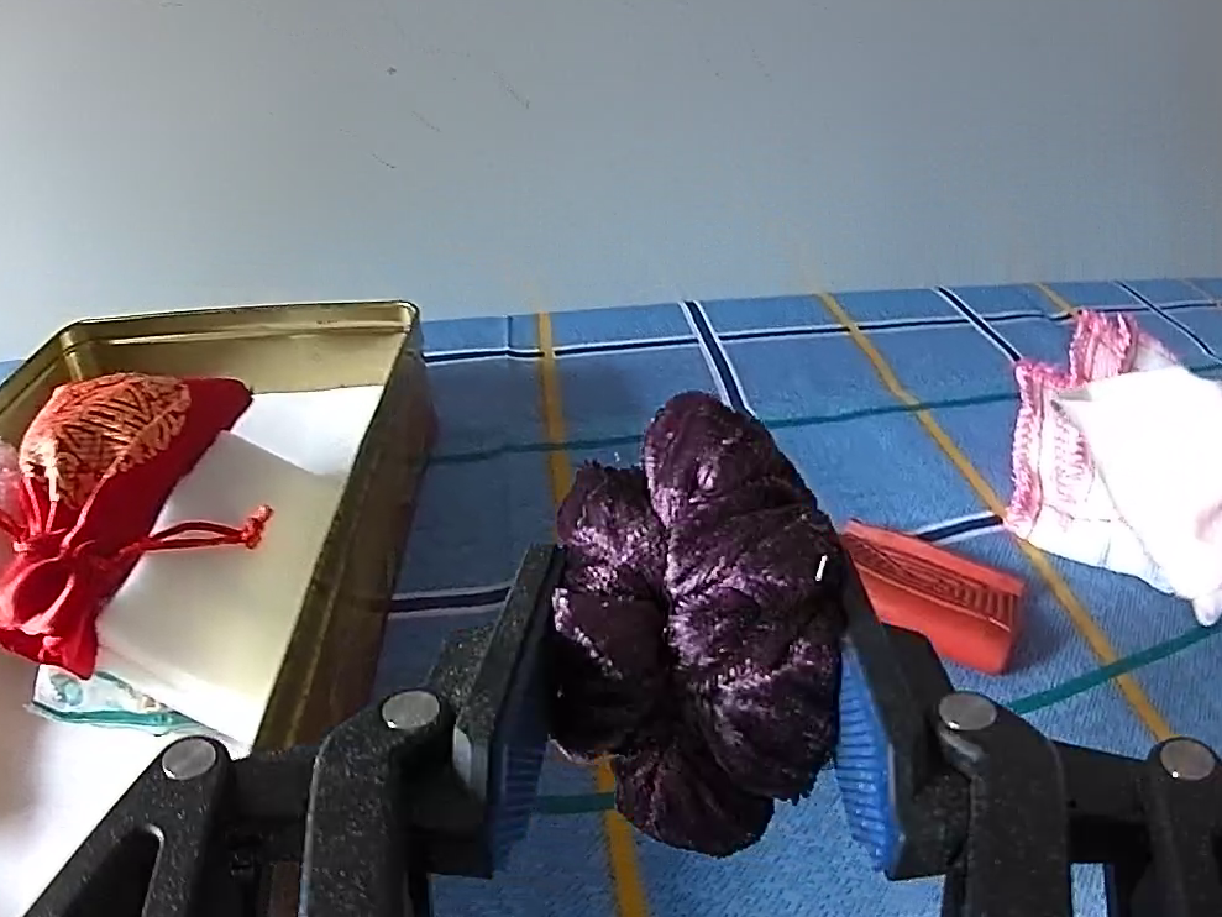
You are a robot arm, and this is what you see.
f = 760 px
Prompt: What would you say the width of the purple scrunchie is (cm)?
Response: around 3.9 cm

Prompt: what depth is the purple scrunchie at
Report lengths in cm.
Response: around 9.7 cm

Prompt: Camera-to-red pouch near column 106, row 446 range (cm)?
Response: around 17.4 cm

